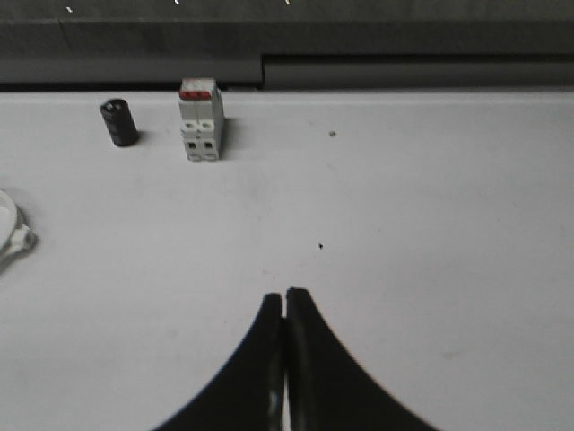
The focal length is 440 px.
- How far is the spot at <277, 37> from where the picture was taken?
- 51.4 cm
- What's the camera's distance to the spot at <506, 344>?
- 33.8 cm
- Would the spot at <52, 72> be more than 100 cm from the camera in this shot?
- No
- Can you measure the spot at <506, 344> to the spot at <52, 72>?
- 58.3 cm
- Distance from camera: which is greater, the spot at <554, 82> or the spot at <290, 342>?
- The spot at <554, 82>
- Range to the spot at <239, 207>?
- 44.3 cm
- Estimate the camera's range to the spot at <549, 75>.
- 56.6 cm
